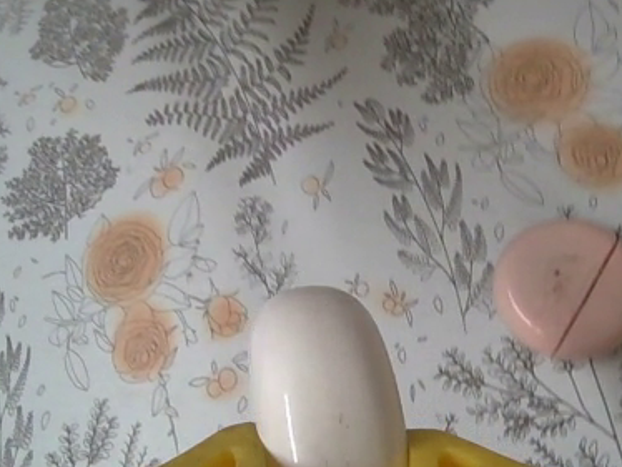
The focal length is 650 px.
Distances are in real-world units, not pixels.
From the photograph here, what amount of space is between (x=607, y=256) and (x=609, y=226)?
1.11 inches

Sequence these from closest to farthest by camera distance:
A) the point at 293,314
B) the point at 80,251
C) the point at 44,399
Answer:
1. the point at 293,314
2. the point at 44,399
3. the point at 80,251

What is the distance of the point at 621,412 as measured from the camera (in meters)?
0.217

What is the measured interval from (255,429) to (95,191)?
0.796 feet

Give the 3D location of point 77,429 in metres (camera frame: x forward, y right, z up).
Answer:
(0.271, -0.096, -0.081)

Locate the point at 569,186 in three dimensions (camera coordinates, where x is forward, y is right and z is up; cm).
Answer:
(24.8, 10.0, 1.8)

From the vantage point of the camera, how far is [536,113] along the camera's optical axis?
0.263 m

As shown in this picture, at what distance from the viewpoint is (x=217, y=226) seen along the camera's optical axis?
28.6cm

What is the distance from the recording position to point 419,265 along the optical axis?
0.835ft

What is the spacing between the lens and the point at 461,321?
24.2cm

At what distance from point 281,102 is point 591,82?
134mm

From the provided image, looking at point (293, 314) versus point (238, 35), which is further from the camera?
point (238, 35)

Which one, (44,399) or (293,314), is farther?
(44,399)

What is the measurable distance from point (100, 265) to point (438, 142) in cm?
15.9

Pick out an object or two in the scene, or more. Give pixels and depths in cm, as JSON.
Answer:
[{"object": "glossy white rounded earbud", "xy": [325, 417], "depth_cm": 8.3}]

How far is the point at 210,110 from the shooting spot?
30.9 cm

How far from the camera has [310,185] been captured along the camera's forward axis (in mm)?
280

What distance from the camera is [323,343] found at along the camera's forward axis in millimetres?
91
